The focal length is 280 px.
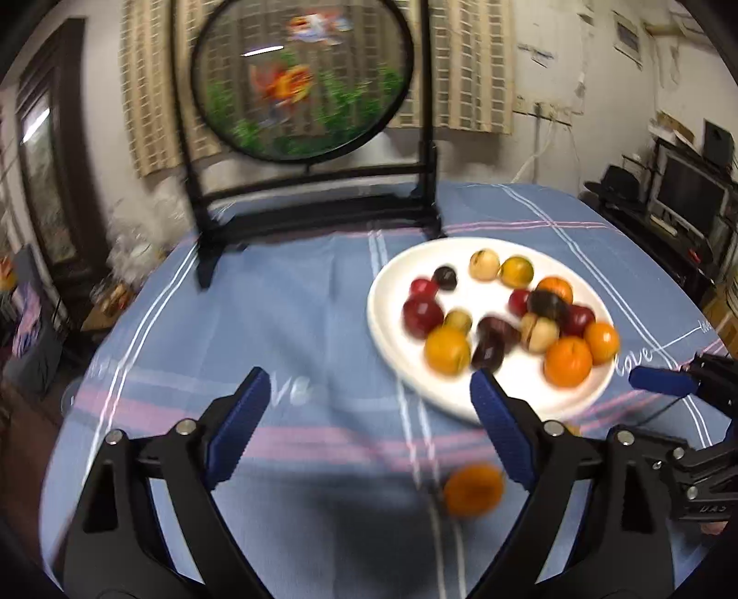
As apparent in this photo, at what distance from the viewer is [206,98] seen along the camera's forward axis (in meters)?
0.258

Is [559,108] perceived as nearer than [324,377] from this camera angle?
No

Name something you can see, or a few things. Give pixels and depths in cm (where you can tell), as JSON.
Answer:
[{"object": "white plate", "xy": [385, 337], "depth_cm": 22.8}, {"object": "black stand", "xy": [305, 79], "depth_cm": 27.3}, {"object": "screen", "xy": [687, 194]}]

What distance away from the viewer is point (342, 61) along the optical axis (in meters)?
0.265

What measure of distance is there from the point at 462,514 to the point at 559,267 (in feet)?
0.960

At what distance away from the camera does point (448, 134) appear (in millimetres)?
906

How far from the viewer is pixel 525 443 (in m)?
0.064

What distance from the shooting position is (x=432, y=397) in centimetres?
17.5

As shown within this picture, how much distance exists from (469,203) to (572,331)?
0.331 m

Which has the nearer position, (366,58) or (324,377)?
(324,377)

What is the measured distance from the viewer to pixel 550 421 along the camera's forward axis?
0.069 metres

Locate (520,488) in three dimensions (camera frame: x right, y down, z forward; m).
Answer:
(0.105, 0.137, 0.141)

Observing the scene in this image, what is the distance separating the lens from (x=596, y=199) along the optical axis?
3.147 ft

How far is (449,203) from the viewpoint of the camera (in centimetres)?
48.0

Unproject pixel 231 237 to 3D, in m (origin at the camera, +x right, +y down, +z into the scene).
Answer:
(-0.204, -0.082, 0.381)

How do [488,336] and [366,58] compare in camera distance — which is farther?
[366,58]

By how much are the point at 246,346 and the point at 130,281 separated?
3.130 ft

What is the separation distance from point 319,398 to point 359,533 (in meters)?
0.105
